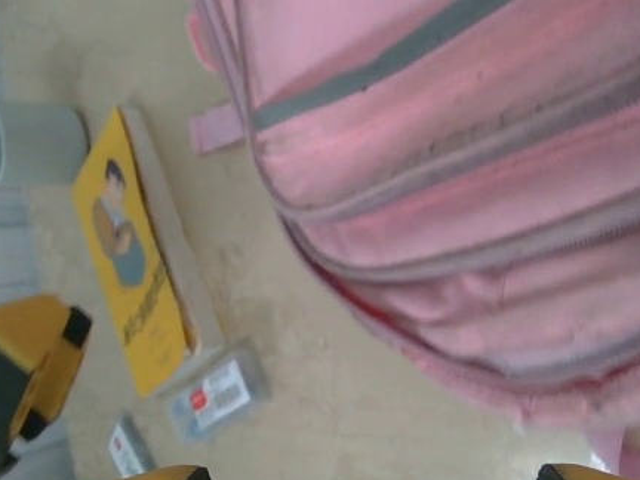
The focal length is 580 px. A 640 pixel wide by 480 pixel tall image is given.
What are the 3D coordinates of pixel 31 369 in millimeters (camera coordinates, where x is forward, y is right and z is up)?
(252, -121, -55)

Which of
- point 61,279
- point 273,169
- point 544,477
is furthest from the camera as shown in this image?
point 61,279

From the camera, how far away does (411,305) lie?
0.732 ft

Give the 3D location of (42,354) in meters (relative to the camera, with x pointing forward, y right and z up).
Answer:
(0.258, -0.119, -0.050)

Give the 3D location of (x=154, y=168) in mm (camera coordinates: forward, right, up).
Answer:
(479, -130, 56)

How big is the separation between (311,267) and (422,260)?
0.076 metres

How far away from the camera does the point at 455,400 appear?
289mm

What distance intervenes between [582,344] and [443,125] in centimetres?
8.6

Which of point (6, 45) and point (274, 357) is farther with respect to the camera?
point (6, 45)

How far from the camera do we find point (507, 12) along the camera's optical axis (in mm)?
175

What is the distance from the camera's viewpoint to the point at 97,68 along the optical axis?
21.56 inches

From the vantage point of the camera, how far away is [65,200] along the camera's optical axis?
63.1 centimetres

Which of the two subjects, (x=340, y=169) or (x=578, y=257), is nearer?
(x=578, y=257)

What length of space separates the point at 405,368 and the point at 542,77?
0.620ft

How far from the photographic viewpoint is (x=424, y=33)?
7.99 inches

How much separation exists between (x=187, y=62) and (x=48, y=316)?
0.765ft

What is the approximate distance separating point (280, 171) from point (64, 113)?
377 millimetres

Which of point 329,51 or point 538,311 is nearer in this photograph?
point 538,311

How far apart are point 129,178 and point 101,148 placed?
2.28 inches

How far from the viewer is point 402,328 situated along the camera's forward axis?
0.746ft

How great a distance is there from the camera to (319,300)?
35.7 centimetres

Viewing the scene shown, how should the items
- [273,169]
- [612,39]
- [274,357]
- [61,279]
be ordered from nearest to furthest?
[612,39], [273,169], [274,357], [61,279]

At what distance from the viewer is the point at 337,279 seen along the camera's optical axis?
26.7 centimetres
